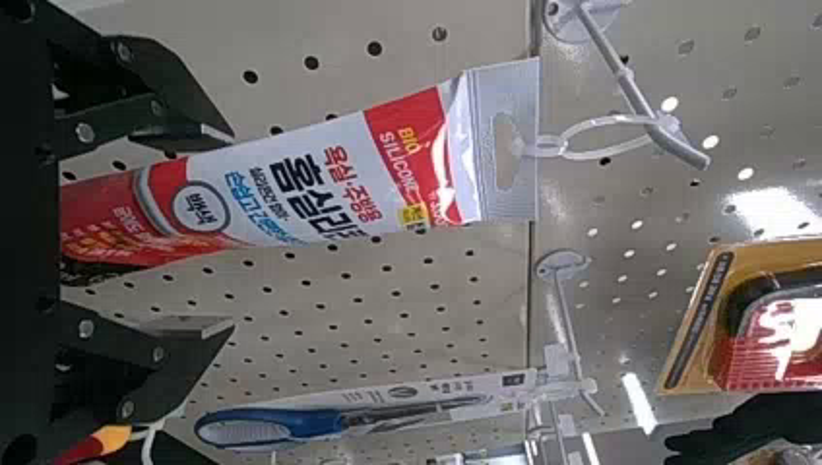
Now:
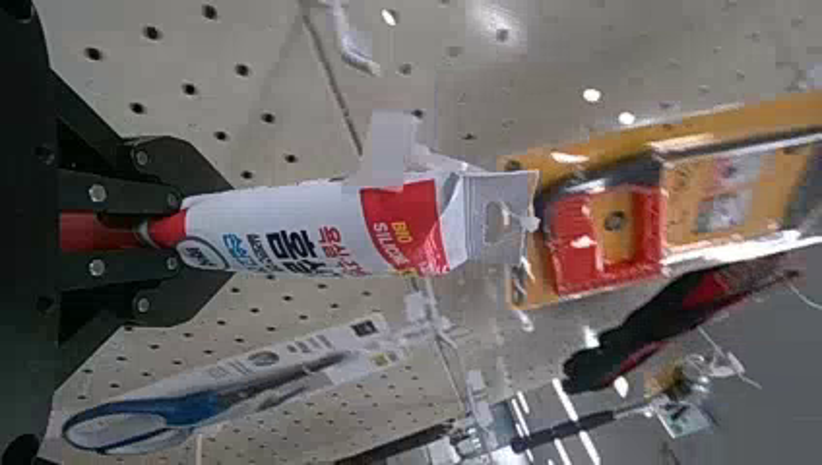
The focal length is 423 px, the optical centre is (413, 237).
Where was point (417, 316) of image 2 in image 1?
[560, 372]
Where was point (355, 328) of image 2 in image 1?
[505, 378]
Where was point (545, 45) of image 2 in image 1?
[768, 104]
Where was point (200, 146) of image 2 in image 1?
hidden
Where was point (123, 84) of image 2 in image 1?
[324, 96]
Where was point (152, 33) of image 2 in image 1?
[369, 50]
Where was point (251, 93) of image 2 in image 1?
hidden
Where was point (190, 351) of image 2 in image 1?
[295, 350]
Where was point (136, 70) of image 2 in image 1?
[341, 84]
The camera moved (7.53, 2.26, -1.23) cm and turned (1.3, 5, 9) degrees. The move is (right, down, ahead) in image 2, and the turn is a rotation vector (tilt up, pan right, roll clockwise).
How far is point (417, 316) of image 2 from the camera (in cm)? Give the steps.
In image 1: (560, 372)
Lens distortion: small
Without the rotation = (560, 372) rotated by (-1.3, -5, -9) degrees = (540, 357)
Parallax in x = 540 - 417 = 123 px
Pixels from centre = 540 - 413 = 127 px
Depth = (focal length × move right - pixels from centre × move ahead) / parallax = (423 × 7.53 - 127 × (-1.23)) / 123 = (3185.19 - (-156.21)) / 123 = 3341.4 / 123 = 27.2 cm
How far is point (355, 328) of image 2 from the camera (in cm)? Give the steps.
In image 1: (505, 378)
Lens distortion: small
Without the rotation = (505, 378) rotated by (-1.3, -5, -9) degrees = (489, 373)
Parallax in x = 489 - 355 = 134 px
Pixels from centre = 489 - 413 = 76 px
Depth = (focal length × move right - pixels from centre × move ahead) / parallax = (423 × 7.53 - 76 × (-1.23)) / 134 = (3185.19 - (-93.48)) / 134 = 3278.67 / 134 = 24.5 cm
